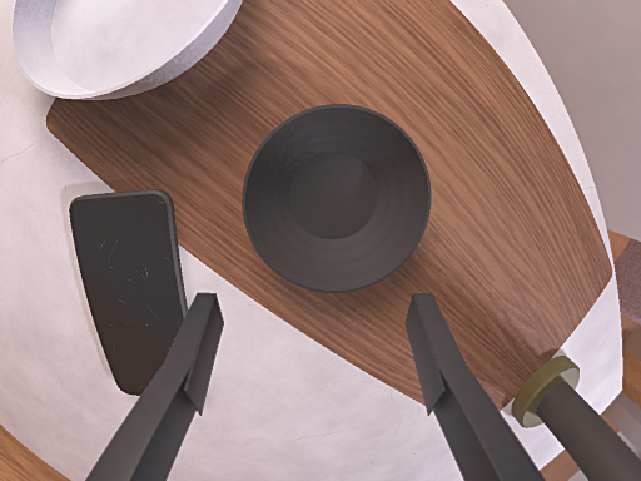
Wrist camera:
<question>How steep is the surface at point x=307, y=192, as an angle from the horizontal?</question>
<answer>0 degrees</answer>
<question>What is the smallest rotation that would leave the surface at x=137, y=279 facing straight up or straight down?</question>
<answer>0 degrees</answer>
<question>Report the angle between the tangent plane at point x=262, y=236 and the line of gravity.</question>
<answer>38 degrees</answer>
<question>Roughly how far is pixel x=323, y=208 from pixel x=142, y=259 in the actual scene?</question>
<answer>11.0 cm</answer>
